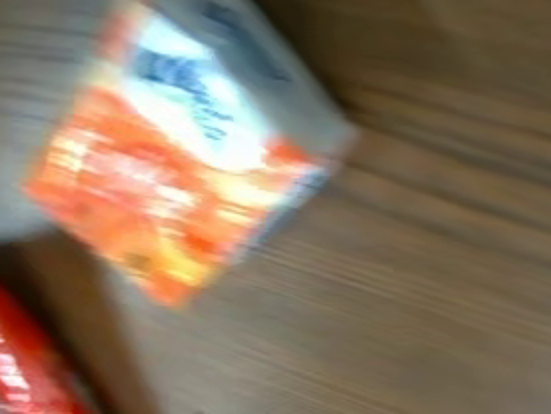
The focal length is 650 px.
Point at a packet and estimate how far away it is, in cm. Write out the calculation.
Pixel: (202, 139)
Edges: (96, 56), (269, 228)
Apparent size = sqrt((269 - 96)^2 + (228 - 56)^2) = 244 px
True size: about 5.3 cm
Distance from the camera = focal length * true size / apparent size = 650 * 5.3 / 244 = 14.1 cm
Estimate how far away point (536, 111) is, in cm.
13.5
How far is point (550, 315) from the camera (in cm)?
15.9
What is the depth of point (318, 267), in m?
0.18
